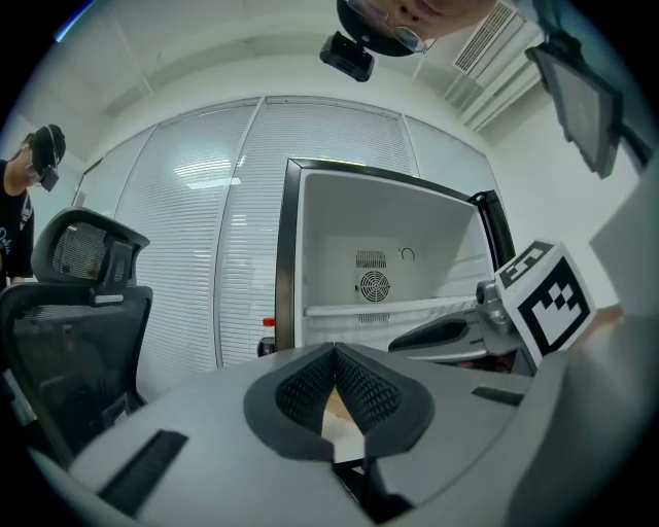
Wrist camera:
[request] whats closer to the camera the spot at [270, 233] or the spot at [428, 219]
[reply] the spot at [428, 219]
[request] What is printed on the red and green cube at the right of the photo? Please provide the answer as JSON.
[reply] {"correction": "The cube is black and white, not red and green.", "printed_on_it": "black and white square marker patterns"}
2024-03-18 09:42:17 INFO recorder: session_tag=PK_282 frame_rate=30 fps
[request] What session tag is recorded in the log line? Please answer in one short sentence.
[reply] The recorded session tag is PK_282.
[request] Depth to the spot at [206, 259], please. Answer in inches.
[reply] 24.1 inches
[request] Please tell me the depth of the fridge at [391, 256] as seen from the camera. Answer in inches.
[reply] 17.1 inches
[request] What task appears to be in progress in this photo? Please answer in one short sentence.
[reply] Someone appears to be using a gripper device near an open, refrigerator-like compartment, possibly to record a manipulation demonstration.
[request] How far apart, point to point, are the spot at [270, 233] and the spot at [408, 221]? Answer in inches.
[reply] 22.4 inches
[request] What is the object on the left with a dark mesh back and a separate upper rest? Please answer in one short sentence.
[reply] It is an office chair with a headrest.
